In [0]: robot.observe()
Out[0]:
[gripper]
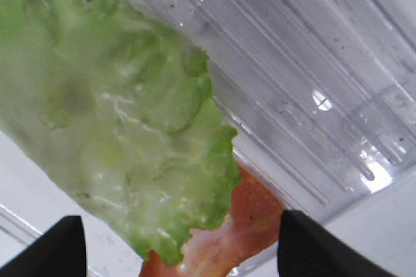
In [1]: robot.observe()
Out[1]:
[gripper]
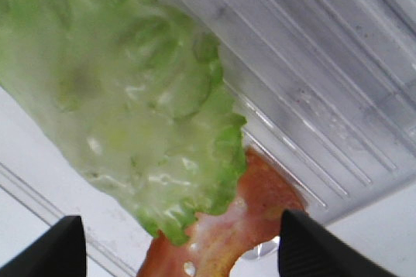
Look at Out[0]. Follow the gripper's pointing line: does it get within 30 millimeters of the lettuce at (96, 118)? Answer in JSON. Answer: {"estimate": false}
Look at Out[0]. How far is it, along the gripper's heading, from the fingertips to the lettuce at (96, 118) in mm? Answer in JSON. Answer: {"estimate_mm": 20}
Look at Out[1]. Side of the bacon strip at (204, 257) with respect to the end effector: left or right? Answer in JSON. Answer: {"estimate": "right"}
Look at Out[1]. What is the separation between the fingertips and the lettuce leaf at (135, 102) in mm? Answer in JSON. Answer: {"estimate_mm": 48}
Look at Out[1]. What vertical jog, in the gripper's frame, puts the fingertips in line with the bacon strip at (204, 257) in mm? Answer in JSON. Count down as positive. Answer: {"down_mm": 44}
